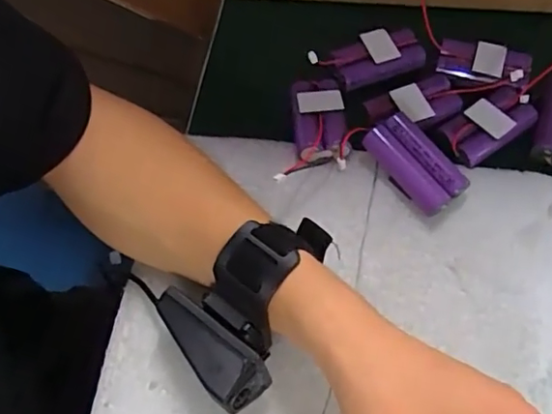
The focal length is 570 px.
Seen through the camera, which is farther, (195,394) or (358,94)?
(358,94)

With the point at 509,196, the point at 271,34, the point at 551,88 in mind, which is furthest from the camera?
the point at 271,34

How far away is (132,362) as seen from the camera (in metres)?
0.315

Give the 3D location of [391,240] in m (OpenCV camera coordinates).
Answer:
(0.071, 0.021, 0.349)

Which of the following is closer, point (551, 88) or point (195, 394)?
point (195, 394)

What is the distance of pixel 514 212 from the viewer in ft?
1.164

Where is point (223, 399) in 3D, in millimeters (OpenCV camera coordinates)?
(-25, 91, 267)

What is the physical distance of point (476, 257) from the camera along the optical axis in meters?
0.339

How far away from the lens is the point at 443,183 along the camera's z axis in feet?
1.145

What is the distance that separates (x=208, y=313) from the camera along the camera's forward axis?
28.6cm

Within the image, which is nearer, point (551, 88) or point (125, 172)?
point (125, 172)

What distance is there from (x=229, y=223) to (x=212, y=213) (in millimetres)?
11

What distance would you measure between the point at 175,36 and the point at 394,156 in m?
0.409

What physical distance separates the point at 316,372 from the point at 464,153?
0.578 feet

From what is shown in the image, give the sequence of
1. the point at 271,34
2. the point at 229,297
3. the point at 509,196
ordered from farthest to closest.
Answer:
the point at 271,34 → the point at 509,196 → the point at 229,297

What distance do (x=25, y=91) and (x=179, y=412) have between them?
189mm

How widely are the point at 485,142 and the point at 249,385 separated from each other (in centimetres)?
22.3

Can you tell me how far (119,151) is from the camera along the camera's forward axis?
12.48 inches

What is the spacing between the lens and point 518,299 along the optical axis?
0.326 metres

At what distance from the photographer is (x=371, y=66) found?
40.9 centimetres

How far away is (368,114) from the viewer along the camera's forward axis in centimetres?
38.7

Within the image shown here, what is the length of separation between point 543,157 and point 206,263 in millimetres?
237

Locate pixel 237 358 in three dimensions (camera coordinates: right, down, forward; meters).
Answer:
(-0.018, 0.072, 0.266)
